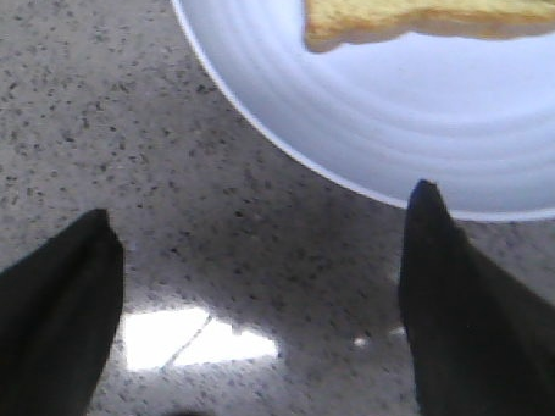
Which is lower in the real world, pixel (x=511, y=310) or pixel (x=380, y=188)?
pixel (x=380, y=188)
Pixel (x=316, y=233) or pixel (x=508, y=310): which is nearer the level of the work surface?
pixel (x=316, y=233)
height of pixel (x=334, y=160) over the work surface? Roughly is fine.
around 3 centimetres
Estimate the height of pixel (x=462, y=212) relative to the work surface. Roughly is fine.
around 3 centimetres
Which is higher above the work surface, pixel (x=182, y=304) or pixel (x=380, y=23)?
pixel (x=380, y=23)
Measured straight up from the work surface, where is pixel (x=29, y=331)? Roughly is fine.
around 16 centimetres
